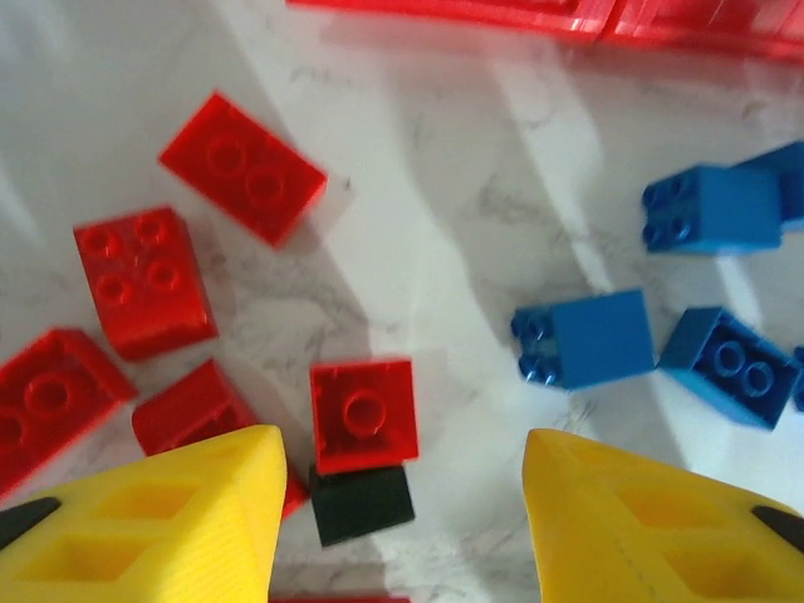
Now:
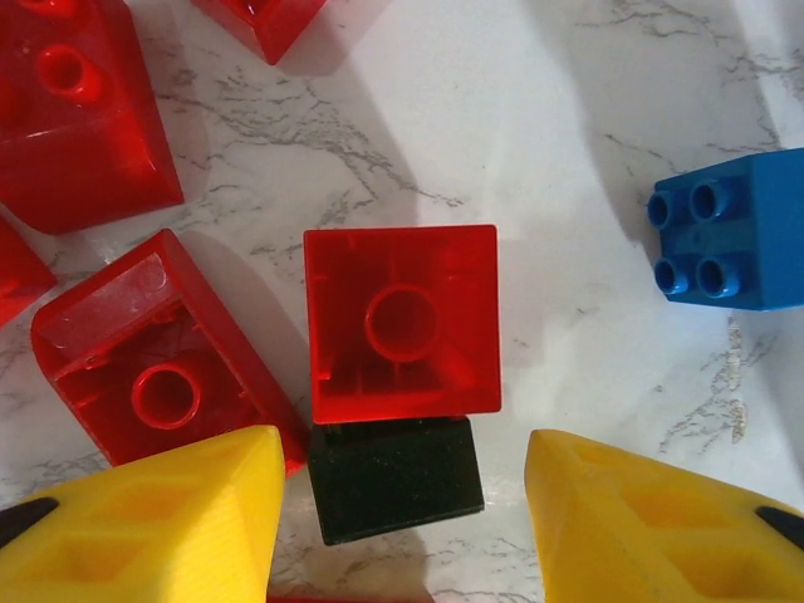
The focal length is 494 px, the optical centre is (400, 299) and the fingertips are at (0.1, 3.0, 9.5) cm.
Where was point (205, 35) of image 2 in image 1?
[231, 233]
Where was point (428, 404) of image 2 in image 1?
[379, 458]
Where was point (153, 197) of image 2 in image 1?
[202, 337]
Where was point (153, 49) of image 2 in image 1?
[199, 242]
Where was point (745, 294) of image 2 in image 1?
[557, 382]
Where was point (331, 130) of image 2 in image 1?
[311, 287]
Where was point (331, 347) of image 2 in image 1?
[324, 430]
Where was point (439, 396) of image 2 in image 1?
[385, 453]
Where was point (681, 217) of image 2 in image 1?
[527, 334]
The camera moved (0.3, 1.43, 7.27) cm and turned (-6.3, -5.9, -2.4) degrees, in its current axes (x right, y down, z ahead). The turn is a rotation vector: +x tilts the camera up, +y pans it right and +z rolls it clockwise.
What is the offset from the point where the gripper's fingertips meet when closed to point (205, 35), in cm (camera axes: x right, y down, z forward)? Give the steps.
Same point in image 1: (231, 233)
Lens distortion: small
Corrected for the turn = (231, 233) rotated by (6.3, 5.9, 2.4) degrees = (287, 173)
Shift in y = 173 − 35 = 138 px
Pixels from centre = 173 − 299 = -126 px
Depth = (focal length × move down − pixels from centre × move ahead) / shift = (494 × 1.43 − (-126) × 7.27) / 138 = (706.42 − (-916.02)) / 138 = 1622.44 / 138 = 11.8 cm
Right of the camera = (x − centre x) × depth / focal length = (205 − 400) × 11.8 / 494 = -4.7 cm
Down from the camera = (y − centre y) × depth / focal length = (35 − 299) × 11.8 / 494 = -6.3 cm
From the fingertips = (right, down, depth) − fingertips = (-4.7, -6.3, 11.8) − (0.1, 3.0, 9.5) = (-4.8, -9.3, 2.3) cm
Between the fingers? no
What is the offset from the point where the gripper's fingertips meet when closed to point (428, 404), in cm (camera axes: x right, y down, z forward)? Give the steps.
Same point in image 1: (379, 458)
Lens distortion: small
Corrected for the turn = (379, 458) rotated by (6.3, 5.9, 2.4) degrees = (424, 400)
Shift in x = 424 − 428 = -4 px, too small to triangulate
Estimated depth ≈ 8.3 cm
Right of the camera = (x − centre x) × depth / focal length = (428 − 400) × 8.3 / 494 = 0.5 cm
Down from the camera = (y − centre y) × depth / focal length = (404 − 299) × 8.3 / 494 = 1.8 cm
From the fingertips = (right, down, depth) − fingertips = (0.5, 1.8, 8.3) − (0.1, 3.0, 9.5) = (0.4, -1.2, -1.2) cm
Between the fingers? maybe
